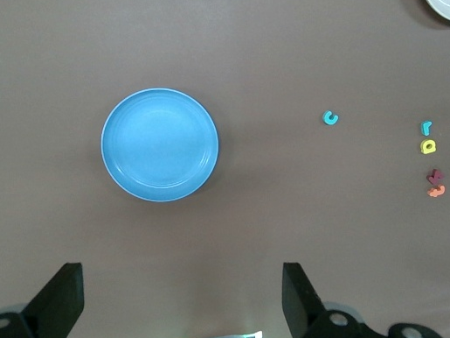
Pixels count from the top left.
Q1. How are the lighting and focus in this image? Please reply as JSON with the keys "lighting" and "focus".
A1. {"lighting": "soft and fairly even, with faint shadows", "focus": "reasonably sharp"}

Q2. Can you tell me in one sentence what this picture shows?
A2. A robot gripper's dark fingers hover over a plain greyish-brown surface holding a round blue plate and a few small colourful letter-like pieces.

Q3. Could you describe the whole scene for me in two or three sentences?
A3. The camera looks down on a mostly empty greyish-brown surface, with a round blue plate left of centre and several small colourful pieces scattered on the right. Part of a white rounded object peeks in at the top right corner. Two dark gripper fingers reach in from the bottom, with a bit of something pale at the bottom edge between them.

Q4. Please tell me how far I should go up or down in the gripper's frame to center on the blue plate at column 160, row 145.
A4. 16mm up relative to the gripper axis.

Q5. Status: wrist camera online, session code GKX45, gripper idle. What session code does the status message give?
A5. The session code is GKX45.

